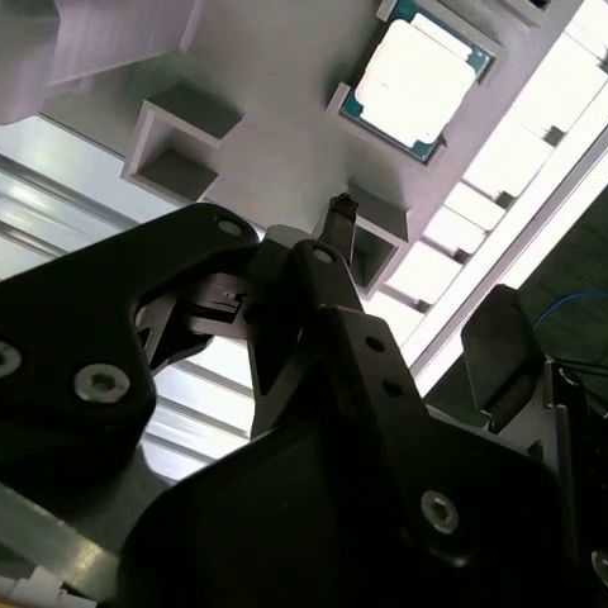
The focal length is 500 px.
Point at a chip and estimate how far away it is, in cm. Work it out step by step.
Location: (416, 80)
Edges: (381, 134), (446, 28)
Size in pixels = √((446 − 381)² + (134 − 28)²) = 124 px
Real size ≈ 5.1 cm
Distance from the camera = focal length × real size ÷ size in pixels = 500 × 5.1 ÷ 124 = 20.6 cm
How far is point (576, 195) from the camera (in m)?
0.26
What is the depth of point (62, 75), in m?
0.14
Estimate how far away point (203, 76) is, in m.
0.23
